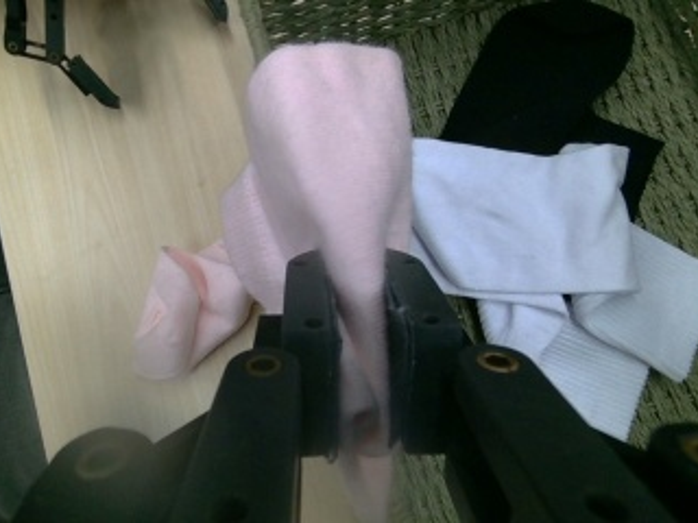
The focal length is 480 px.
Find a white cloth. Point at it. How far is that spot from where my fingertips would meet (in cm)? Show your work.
Where the fingertips would meet: pixel (346, 288), depth ≈ 11.2 cm
White cloth: pixel (526, 238), depth ≈ 25.5 cm
Forward = object depth - fingertip depth = 25.5 - 11.2 = 14.3 cm
Right of the fingertips ≈ 10.8 cm
Down from the fingertips ≈ -1.9 cm
Straight-line distance = √(forward² + right² + down²) = √(14.3² + 10.8² + (-1.9)²) = 18.0 cm
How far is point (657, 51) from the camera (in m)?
0.290
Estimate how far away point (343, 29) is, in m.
0.284
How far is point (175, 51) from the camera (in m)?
0.334
